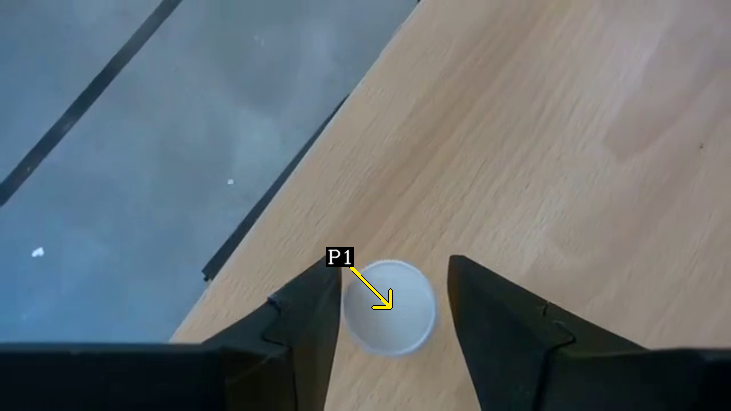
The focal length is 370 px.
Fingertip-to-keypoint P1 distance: 1.3 centimeters.
